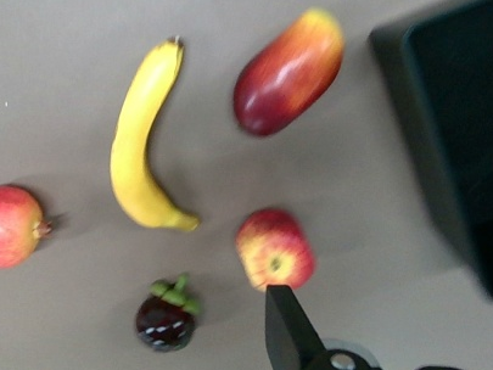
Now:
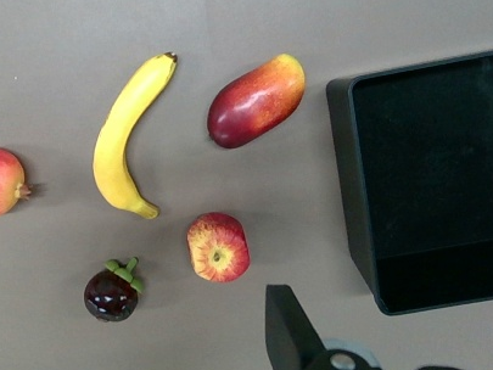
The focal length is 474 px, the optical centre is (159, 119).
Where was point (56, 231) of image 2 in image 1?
[90, 262]
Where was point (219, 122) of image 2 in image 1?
[248, 108]
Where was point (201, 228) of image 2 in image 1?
[251, 234]
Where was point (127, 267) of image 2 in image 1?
[176, 287]
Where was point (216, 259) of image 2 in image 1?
[275, 268]
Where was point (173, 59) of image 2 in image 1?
[178, 44]
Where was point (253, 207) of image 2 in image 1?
[308, 194]
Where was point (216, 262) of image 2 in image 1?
[275, 271]
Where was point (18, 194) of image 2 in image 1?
[37, 234]
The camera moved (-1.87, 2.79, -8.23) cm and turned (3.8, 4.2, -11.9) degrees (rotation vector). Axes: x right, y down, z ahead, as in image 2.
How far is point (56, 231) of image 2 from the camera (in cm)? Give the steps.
Match in image 1: (90, 262)
Lens distortion: small
With the camera's turn undone = (90, 262) rotated by (-3.8, -4.2, 11.9) degrees = (20, 278)
Shift in y = 278 - 231 = 47 px
Pixels from centre = 278 - 119 = 159 px
Depth = (focal length * move down - pixels from centre * move ahead) / shift = (474 * 2.79 - 159 * (-8.23)) / 47 = (1322.46 - (-1308.57)) / 47 = 2631.03 / 47 = 56.0 cm
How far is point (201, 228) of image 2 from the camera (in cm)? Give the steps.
Match in image 1: (251, 234)
Lens distortion: small
With the camera's turn undone = (251, 234) rotated by (-3.8, -4.2, 11.9) degrees = (188, 280)
Shift in y = 280 - 228 = 52 px
Pixels from centre = 280 - 119 = 161 px
Depth = (focal length * move down - pixels from centre * move ahead) / shift = (474 * 2.79 - 161 * (-8.23)) / 52 = (1322.46 - (-1325.03)) / 52 = 2647.49 / 52 = 50.9 cm
